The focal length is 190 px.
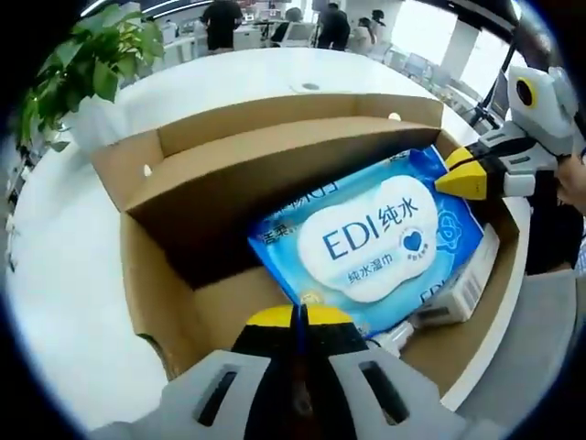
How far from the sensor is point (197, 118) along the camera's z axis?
0.592 ft

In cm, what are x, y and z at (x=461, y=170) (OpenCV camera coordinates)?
(12.9, -3.8, 11.1)

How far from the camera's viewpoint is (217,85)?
0.338 meters

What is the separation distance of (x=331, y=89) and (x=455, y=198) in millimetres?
369

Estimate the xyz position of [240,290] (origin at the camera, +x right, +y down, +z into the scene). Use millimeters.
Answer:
(-47, 56, 139)

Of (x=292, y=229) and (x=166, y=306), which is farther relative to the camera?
(x=292, y=229)

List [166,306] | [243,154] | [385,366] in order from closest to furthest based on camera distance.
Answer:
1. [385,366]
2. [166,306]
3. [243,154]

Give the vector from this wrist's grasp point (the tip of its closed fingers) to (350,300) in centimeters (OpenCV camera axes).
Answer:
(3.5, 0.2, -1.0)

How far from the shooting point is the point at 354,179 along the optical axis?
133 millimetres

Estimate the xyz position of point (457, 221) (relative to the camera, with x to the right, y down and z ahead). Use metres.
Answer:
(0.131, 0.002, 0.122)

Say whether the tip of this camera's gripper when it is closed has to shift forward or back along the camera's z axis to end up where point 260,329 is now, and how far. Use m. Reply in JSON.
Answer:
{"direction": "back", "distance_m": 0.047}

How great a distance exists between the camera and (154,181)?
9.8 cm

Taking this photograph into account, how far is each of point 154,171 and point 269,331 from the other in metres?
0.152

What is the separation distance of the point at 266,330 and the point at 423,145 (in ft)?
0.709

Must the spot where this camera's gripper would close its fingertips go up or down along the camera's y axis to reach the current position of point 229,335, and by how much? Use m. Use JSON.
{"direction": "down", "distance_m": 0.037}

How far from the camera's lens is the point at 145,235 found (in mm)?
81

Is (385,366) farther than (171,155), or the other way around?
(171,155)

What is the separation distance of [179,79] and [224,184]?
59.3 cm

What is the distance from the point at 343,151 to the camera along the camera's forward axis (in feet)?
0.402

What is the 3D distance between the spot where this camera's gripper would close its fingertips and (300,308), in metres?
0.015

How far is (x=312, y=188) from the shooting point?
0.449ft

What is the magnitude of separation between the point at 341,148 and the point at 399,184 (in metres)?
0.054

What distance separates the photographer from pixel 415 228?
0.124 meters

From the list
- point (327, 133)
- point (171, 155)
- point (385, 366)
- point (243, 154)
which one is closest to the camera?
point (385, 366)

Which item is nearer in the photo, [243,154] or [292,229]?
[243,154]

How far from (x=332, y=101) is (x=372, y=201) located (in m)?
0.200

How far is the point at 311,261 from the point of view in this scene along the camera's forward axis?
12.0cm
